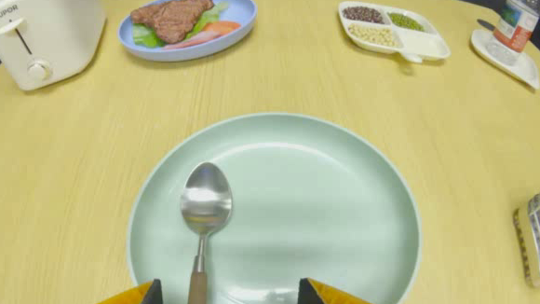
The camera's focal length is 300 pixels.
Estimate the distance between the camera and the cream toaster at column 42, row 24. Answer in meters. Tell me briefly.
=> Approximately 0.244 meters.
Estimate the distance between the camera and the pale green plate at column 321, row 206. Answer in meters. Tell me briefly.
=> Approximately 0.225 meters.
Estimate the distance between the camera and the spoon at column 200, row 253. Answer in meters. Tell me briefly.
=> Approximately 0.186 meters.
